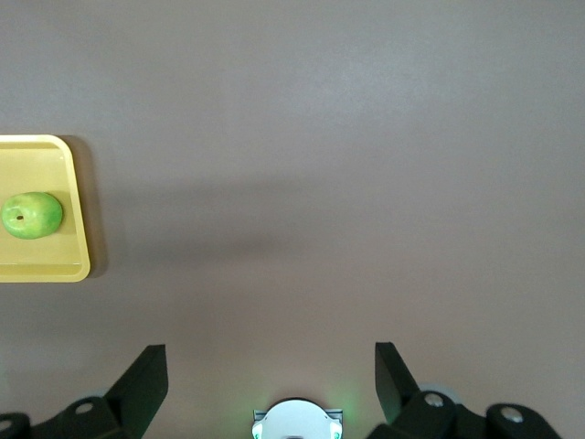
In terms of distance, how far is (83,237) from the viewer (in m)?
0.62

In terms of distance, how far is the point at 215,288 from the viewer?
2.205 feet

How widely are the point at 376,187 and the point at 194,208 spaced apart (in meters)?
0.32

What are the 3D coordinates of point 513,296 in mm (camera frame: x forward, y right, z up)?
(658, 410, -142)

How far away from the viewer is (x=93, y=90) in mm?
586

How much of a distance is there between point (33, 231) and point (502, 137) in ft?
2.60

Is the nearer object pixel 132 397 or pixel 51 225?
pixel 132 397

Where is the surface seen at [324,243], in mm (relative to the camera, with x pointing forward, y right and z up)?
(642, 55, -41)

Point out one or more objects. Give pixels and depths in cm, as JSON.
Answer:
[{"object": "tray", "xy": [46, 267], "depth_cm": 65.9}, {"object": "apple", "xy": [32, 214], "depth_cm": 57.3}]

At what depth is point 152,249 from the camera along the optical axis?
2.151 feet

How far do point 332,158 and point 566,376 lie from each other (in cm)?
63.8

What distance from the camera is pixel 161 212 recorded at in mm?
637

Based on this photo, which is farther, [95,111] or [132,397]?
[95,111]

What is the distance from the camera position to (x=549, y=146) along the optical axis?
1.922ft

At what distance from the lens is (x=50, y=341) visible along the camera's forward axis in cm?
71.3

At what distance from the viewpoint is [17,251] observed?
65.8 centimetres

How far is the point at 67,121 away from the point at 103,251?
0.24m

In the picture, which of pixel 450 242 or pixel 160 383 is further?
pixel 450 242
